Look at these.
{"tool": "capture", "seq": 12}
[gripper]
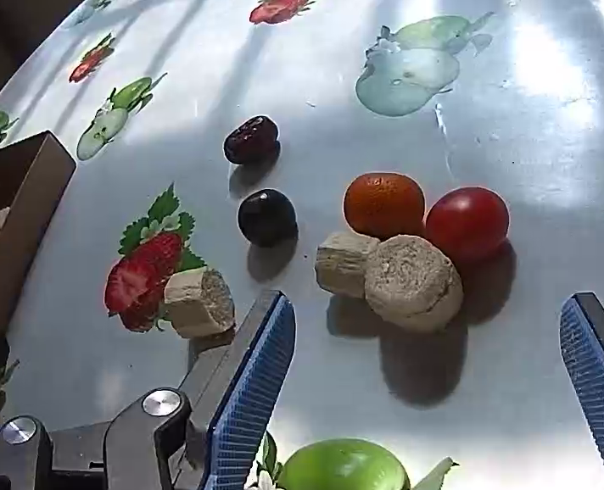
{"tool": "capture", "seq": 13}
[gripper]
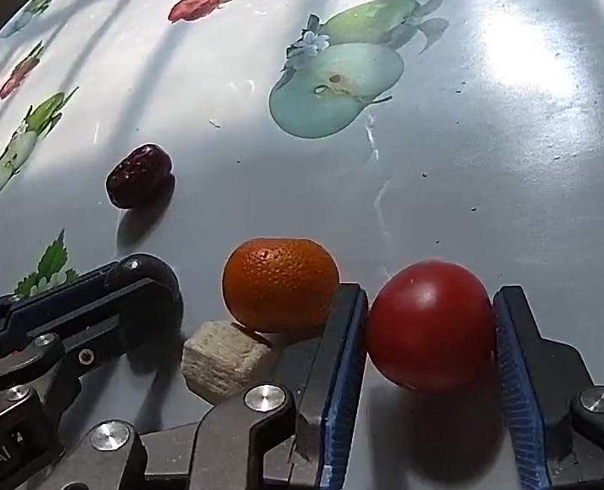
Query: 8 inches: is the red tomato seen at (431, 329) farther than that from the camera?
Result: No
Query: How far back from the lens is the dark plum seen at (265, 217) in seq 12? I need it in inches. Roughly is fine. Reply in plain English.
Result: The estimated depth of the dark plum seen at (265, 217) in seq 12 from the camera is 9 inches.
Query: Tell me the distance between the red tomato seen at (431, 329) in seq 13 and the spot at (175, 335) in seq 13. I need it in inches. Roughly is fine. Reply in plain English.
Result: The vector from the red tomato seen at (431, 329) in seq 13 to the spot at (175, 335) in seq 13 has a length of 4 inches.
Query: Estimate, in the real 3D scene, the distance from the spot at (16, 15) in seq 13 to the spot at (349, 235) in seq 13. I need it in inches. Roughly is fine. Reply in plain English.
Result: The vector from the spot at (16, 15) in seq 13 to the spot at (349, 235) in seq 13 has a length of 26 inches.
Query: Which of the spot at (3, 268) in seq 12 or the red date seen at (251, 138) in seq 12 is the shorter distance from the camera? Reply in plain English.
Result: Looking at the spot at (3, 268) in seq 12 and the red date seen at (251, 138) in seq 12, the camera sits closer to the red date seen at (251, 138) in seq 12.
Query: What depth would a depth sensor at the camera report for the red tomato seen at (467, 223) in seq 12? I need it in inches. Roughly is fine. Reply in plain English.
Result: Measured from the camera, the red tomato seen at (467, 223) in seq 12 is 7 inches away.
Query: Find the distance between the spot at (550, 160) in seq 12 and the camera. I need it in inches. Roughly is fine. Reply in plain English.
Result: The depth of the spot at (550, 160) in seq 12 is 8 inches.
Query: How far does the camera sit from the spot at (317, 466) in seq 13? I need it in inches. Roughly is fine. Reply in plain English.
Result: The camera is separated from the spot at (317, 466) in seq 13 by 3 inches.
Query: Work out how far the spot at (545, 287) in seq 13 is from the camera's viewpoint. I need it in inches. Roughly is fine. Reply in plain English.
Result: The distance from the camera to the spot at (545, 287) in seq 13 is 5 inches.
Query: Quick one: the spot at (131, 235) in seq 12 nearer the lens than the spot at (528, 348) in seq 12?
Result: No
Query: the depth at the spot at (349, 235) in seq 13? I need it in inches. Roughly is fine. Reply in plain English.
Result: The z-distance from the camera to the spot at (349, 235) in seq 13 is 6 inches.
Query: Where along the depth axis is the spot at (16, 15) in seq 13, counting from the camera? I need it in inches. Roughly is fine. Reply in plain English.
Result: The spot at (16, 15) in seq 13 sits 23 inches from the camera.
